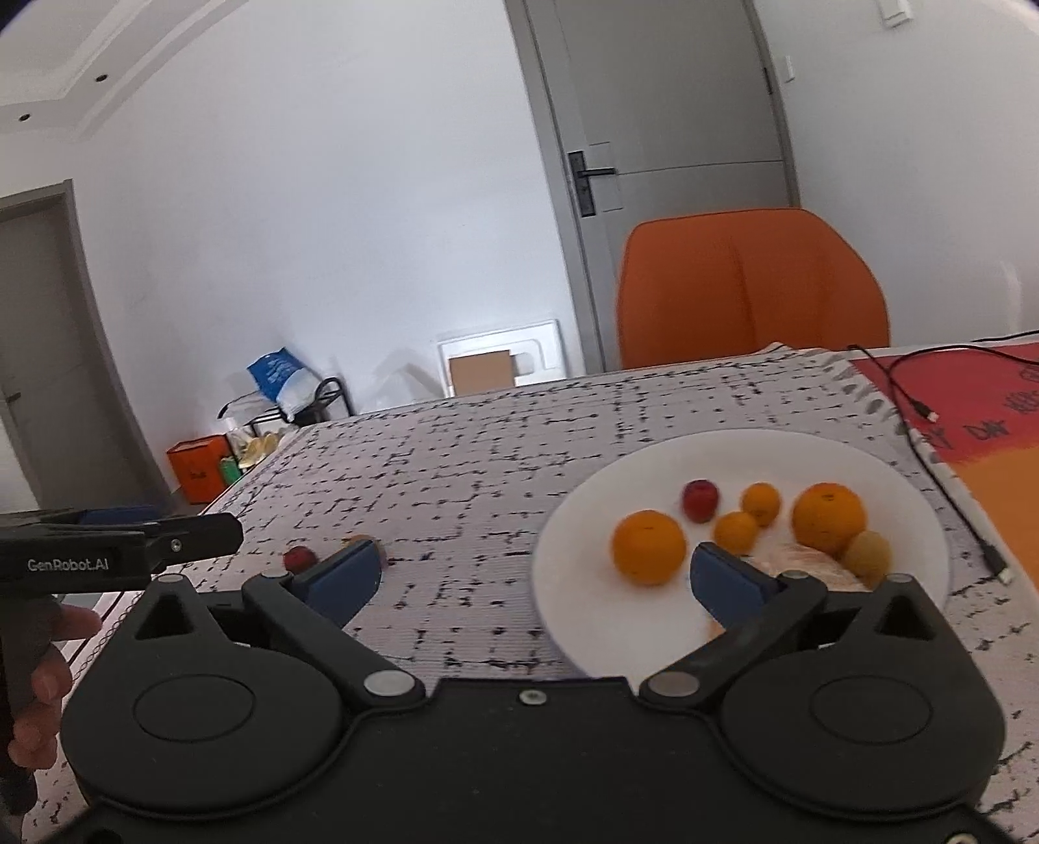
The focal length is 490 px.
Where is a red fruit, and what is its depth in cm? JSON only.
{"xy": [700, 500], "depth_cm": 26.7}
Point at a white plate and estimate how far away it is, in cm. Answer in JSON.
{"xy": [882, 498], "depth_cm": 20.9}
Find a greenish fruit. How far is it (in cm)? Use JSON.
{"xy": [867, 556], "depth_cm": 18.1}
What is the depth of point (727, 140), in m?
1.368
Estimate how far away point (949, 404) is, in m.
0.322
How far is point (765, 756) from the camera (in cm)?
4.0
